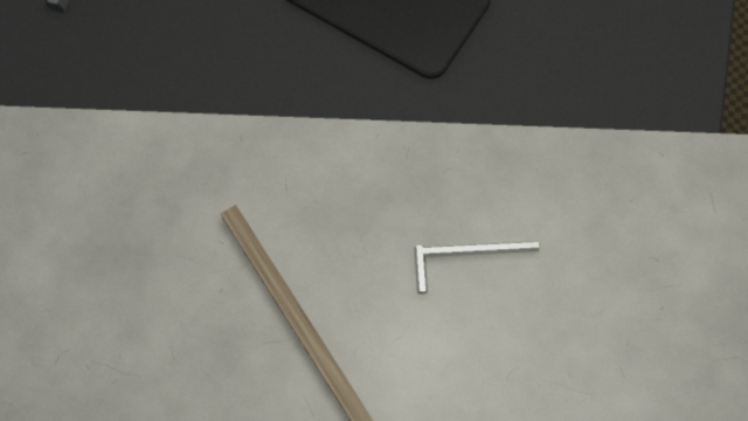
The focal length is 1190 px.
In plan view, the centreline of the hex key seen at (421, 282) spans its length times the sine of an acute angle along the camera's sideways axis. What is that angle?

~86 degrees

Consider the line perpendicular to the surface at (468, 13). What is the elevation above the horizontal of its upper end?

~90 degrees

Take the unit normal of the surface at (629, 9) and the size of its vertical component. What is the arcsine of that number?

~90 degrees

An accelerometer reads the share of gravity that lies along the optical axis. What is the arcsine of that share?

~69 degrees

